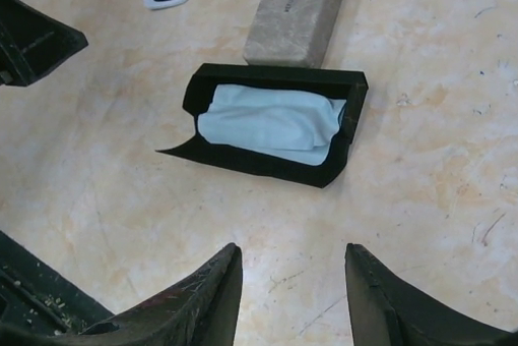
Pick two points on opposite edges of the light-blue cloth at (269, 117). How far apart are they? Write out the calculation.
Actual span ≈ 6.1 cm
Opposite edges: (262, 153), (276, 89)
Span in the image = √((276 - 262)² + (153 - 89)²) = 66 px
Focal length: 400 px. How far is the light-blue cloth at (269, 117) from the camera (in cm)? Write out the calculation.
Distance = focal length · actual span / span in the image = 400 · 6.1 / 66 = 37.0 cm
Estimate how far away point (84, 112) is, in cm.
45.9
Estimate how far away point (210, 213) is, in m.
0.35
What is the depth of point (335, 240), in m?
0.30
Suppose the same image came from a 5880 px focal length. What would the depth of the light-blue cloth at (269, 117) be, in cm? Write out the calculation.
Distance = focal length · actual span / span in the image = 5880 · 6.1 / 66 = 543.5 cm
